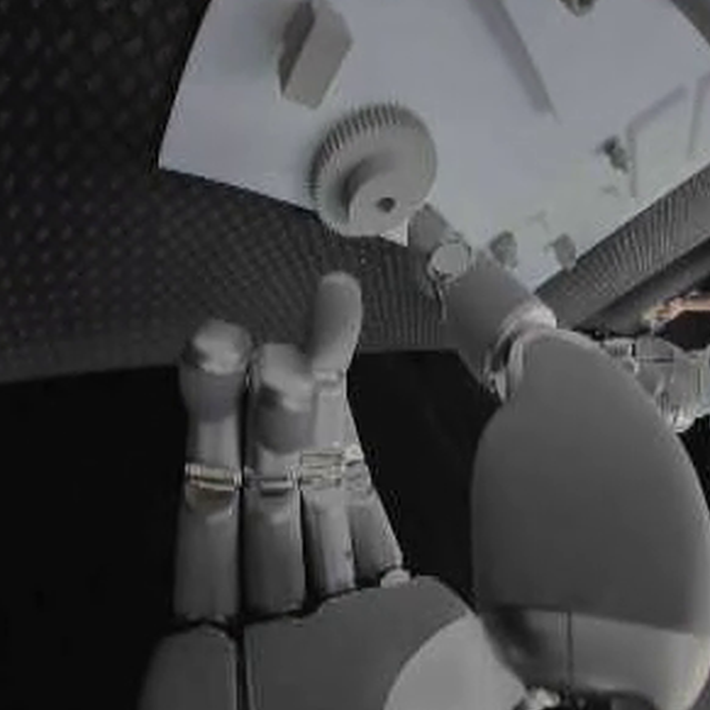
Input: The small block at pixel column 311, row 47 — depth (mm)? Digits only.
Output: 75
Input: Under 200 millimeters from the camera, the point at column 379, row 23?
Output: yep
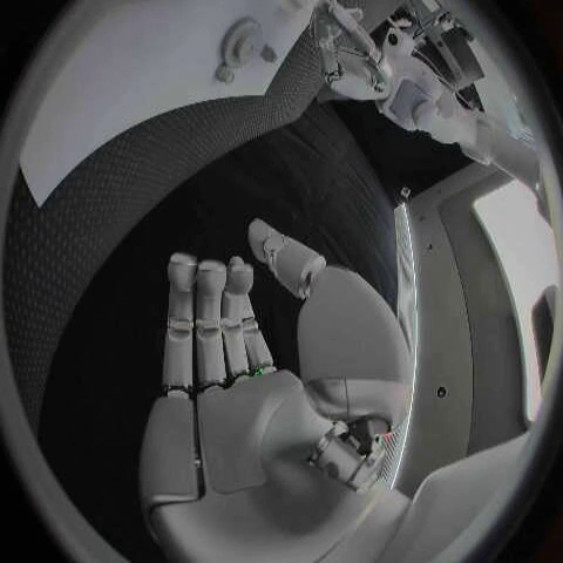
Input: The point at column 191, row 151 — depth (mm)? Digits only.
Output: 216
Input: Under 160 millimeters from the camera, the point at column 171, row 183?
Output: nope
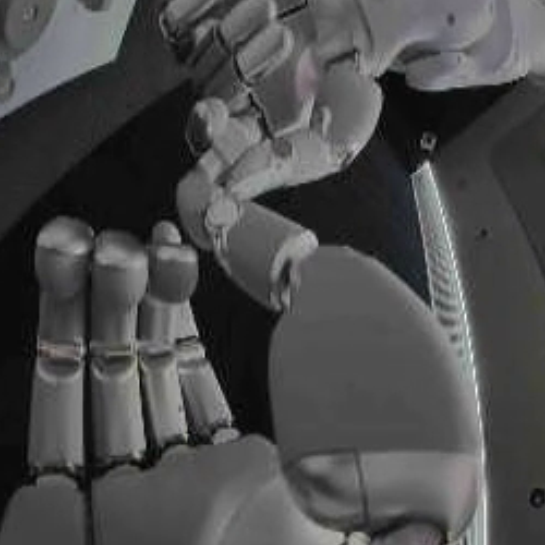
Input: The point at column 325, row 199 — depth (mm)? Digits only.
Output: 1450
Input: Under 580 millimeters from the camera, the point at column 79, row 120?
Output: yep
